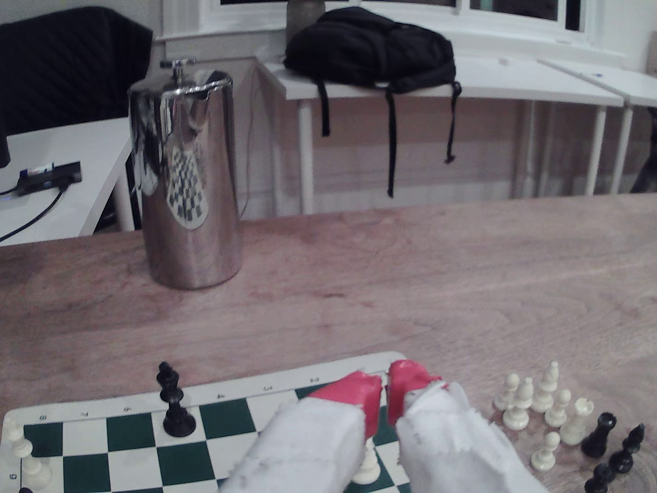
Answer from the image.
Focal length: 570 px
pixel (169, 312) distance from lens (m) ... 0.45
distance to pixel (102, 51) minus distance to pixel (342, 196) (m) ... -0.75
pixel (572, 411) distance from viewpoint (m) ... 0.36
